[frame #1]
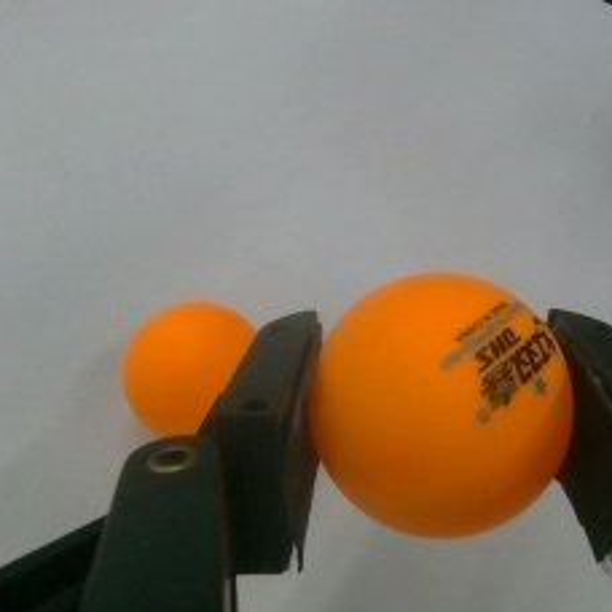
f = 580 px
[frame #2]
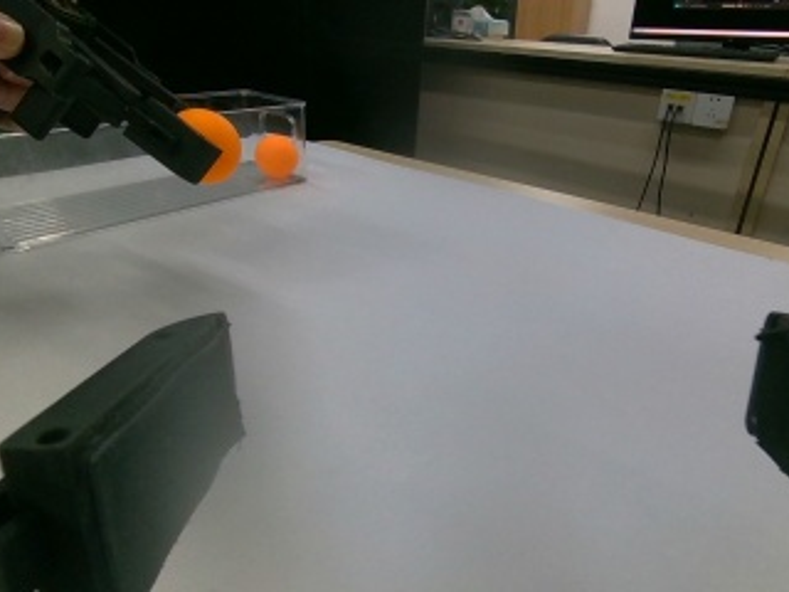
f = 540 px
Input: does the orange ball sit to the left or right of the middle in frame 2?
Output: left
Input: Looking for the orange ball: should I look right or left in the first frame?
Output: right
